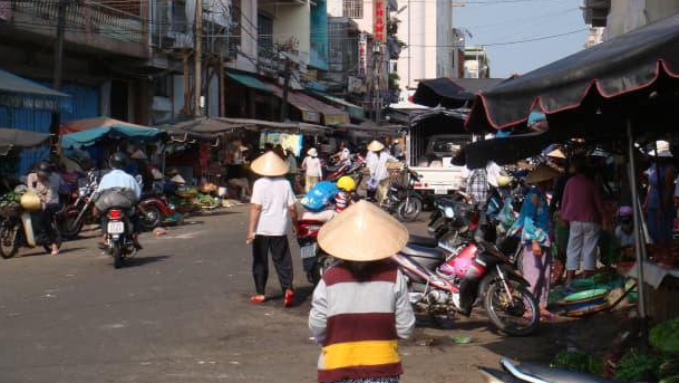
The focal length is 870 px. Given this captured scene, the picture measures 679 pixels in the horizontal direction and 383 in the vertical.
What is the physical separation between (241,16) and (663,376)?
3428 cm

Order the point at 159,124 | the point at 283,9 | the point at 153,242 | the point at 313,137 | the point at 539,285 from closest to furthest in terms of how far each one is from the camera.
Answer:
1. the point at 539,285
2. the point at 153,242
3. the point at 159,124
4. the point at 313,137
5. the point at 283,9

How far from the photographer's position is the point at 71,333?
8.73 metres

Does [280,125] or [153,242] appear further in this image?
[280,125]

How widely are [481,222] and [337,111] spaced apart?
33341 mm

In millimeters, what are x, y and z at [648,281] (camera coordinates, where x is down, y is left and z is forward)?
(768, -2625, 7369)

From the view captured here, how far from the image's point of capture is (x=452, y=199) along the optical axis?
17198 millimetres

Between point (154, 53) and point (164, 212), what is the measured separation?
10.3 m

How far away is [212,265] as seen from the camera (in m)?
13.9

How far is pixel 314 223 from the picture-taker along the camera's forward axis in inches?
448

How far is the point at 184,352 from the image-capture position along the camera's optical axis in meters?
8.04

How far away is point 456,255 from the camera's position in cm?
959

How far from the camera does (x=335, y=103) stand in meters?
48.4

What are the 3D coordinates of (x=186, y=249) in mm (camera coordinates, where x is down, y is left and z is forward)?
(1070, 2819, 15958)

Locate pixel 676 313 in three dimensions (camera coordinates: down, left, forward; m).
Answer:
(1.05, -2.91, 7.49)

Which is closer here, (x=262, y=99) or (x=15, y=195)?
(x=15, y=195)

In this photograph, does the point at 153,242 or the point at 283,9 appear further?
the point at 283,9

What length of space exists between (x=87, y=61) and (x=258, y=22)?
57.7 feet

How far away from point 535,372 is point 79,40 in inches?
839

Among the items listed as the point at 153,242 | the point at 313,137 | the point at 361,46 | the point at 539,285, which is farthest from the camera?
the point at 361,46

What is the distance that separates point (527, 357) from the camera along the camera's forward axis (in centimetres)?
809

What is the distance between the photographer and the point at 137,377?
7.12m

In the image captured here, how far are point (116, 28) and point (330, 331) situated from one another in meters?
23.1
